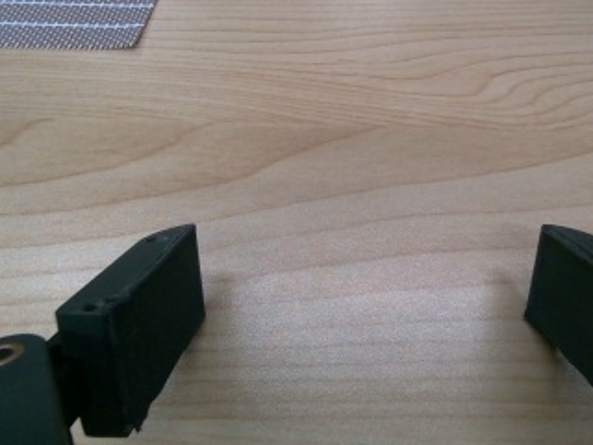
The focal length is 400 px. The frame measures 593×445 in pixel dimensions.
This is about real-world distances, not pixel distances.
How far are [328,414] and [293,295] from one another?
29mm

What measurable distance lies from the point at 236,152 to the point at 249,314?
0.051 meters

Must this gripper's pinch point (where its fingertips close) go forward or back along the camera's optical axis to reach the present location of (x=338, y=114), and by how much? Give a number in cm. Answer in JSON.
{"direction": "forward", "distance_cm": 2.1}

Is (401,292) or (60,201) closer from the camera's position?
(401,292)

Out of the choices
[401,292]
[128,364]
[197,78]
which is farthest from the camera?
[197,78]

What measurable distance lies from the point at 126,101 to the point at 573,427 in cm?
15.8

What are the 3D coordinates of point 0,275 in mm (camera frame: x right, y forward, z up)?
(-78, 114, -14)

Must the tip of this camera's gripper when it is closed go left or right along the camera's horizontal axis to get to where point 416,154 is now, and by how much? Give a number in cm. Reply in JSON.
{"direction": "right", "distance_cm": 1.8}

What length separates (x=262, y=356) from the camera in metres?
0.098

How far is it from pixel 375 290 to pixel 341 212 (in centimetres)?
2.5

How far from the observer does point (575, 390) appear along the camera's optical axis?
8.8cm

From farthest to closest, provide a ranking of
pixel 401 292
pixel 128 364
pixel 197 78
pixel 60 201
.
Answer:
pixel 197 78, pixel 60 201, pixel 401 292, pixel 128 364

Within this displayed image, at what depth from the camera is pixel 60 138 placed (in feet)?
0.443

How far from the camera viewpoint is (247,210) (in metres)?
0.118

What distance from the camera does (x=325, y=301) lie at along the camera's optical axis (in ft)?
0.338

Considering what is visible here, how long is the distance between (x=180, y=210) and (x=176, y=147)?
23 mm

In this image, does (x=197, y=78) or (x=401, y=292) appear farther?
(x=197, y=78)

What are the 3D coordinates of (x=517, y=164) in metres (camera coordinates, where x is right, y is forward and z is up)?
(0.068, 0.118, 0.018)

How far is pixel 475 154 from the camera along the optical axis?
0.121 meters

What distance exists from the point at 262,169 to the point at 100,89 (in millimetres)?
67

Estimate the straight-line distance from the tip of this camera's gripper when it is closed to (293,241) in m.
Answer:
0.020

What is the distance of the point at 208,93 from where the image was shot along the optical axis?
0.460 ft

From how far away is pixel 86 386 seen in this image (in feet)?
0.207

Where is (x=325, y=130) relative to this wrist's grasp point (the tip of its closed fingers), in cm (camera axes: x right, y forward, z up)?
(-1.0, 1.8, 3.6)

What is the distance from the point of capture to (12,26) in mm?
164

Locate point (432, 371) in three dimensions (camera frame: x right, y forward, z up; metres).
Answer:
(0.032, 0.093, -0.035)

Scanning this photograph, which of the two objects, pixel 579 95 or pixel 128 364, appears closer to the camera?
pixel 128 364
